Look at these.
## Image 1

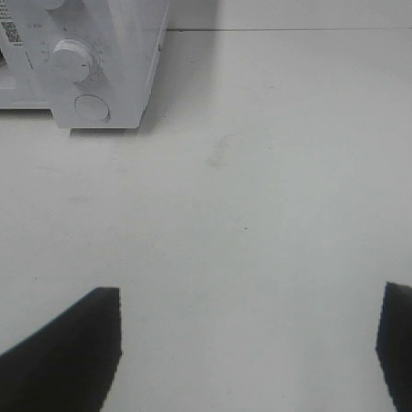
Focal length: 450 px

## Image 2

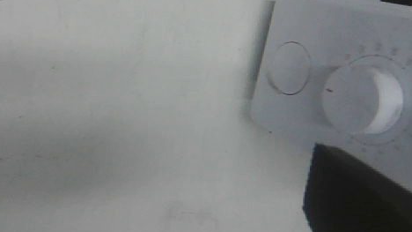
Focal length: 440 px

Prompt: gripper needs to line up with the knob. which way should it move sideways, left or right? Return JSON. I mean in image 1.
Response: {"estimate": "left"}

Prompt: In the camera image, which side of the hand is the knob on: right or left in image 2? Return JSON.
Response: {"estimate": "right"}

